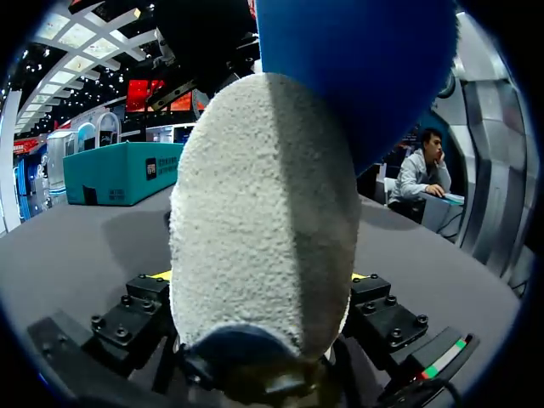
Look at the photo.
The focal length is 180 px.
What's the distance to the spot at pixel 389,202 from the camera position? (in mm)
around 1346 millimeters

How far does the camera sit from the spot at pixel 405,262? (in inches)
around 6.4 inches

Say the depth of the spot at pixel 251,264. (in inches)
around 1.6 inches

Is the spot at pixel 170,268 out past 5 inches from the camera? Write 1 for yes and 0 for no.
1

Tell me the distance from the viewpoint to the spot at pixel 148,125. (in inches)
around 168.4 inches

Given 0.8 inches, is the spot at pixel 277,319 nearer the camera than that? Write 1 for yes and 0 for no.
0

